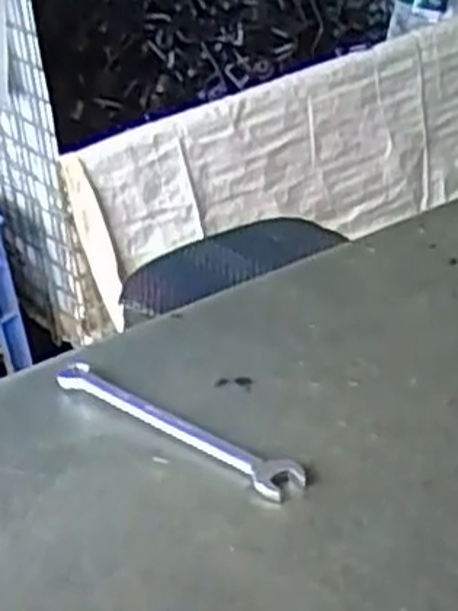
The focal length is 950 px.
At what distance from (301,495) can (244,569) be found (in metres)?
0.053

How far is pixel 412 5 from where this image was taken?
1838 millimetres

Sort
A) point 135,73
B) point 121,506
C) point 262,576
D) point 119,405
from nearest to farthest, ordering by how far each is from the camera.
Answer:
point 262,576
point 121,506
point 119,405
point 135,73

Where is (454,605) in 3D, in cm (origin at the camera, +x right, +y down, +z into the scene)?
(9.7, 12.9, 40.2)

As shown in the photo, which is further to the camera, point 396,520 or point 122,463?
point 122,463

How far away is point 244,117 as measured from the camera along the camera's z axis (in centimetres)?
156.7

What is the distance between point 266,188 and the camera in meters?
1.612

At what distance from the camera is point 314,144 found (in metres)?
1.682

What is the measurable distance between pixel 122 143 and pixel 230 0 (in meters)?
0.435

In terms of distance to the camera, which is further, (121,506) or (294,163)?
(294,163)

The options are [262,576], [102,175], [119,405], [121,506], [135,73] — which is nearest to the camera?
[262,576]

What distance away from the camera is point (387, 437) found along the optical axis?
492 millimetres

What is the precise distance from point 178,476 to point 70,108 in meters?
1.157

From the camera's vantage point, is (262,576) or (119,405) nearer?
(262,576)

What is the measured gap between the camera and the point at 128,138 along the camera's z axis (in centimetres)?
147.6

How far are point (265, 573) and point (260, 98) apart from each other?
125.6cm

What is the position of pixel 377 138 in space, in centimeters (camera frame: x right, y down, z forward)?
(26.1, -29.2, 171.0)

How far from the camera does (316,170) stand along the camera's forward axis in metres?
1.701

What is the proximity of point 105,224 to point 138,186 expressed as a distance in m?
0.084

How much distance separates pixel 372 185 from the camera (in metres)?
1.785

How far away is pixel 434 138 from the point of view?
184.7 centimetres

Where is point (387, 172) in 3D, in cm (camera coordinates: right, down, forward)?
(29.3, -24.5, 179.3)

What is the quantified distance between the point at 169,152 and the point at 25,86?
0.780 ft
